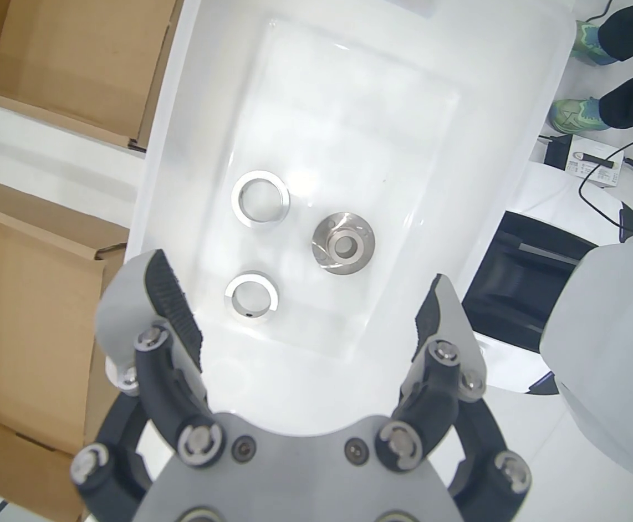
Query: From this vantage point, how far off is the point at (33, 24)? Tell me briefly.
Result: Maybe 19.0 centimetres.
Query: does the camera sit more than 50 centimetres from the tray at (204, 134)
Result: No
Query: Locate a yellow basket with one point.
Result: This image doesn't seem to have a yellow basket in it.
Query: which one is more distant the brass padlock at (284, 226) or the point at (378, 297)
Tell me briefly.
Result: I can't answer that: there isn't a brass padlock in the photo.
